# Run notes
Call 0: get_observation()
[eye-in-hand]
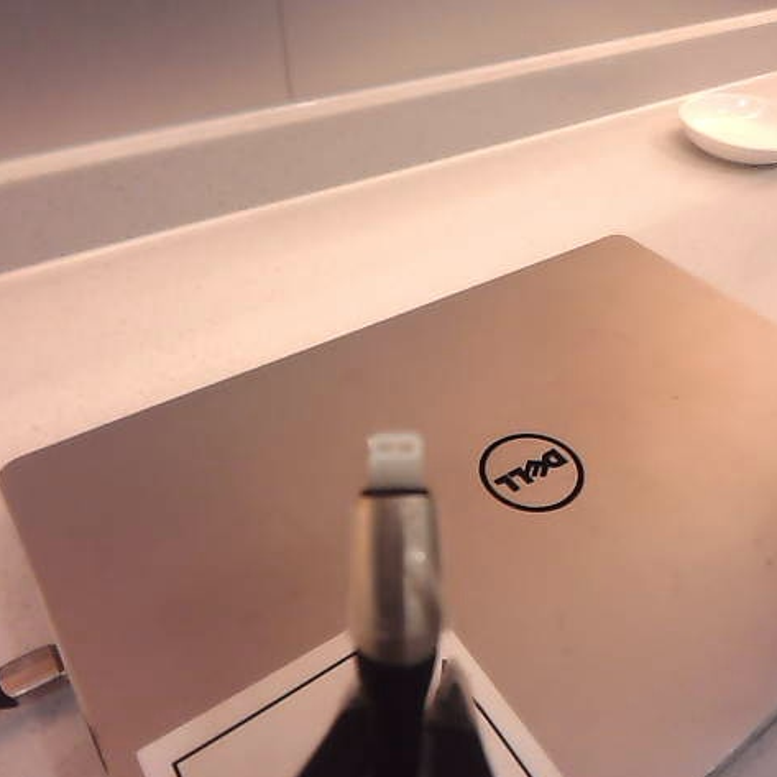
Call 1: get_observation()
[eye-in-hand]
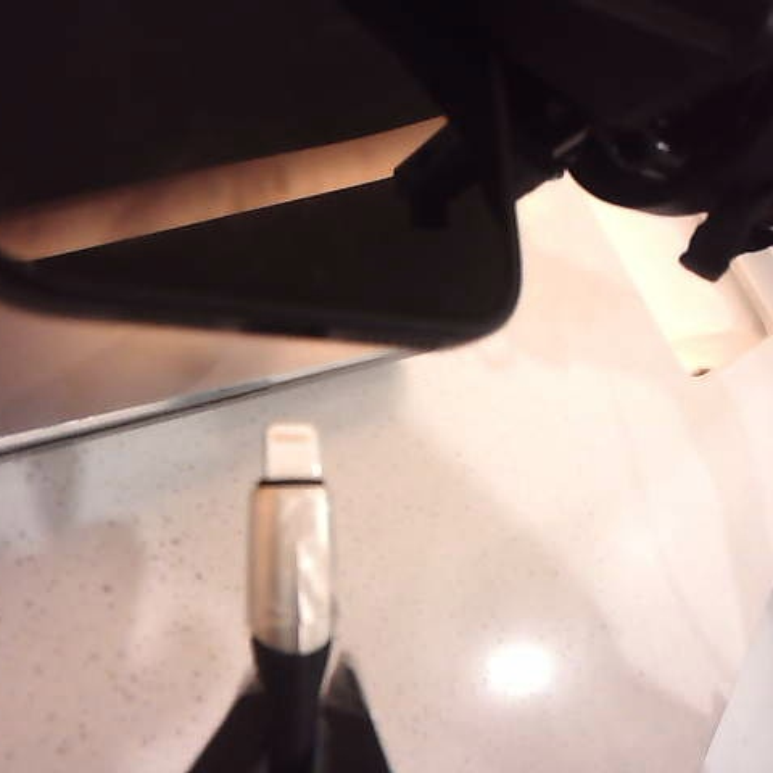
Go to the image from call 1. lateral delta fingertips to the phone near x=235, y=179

Left: 0.9 centimeters.

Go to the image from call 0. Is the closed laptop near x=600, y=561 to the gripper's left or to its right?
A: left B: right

B

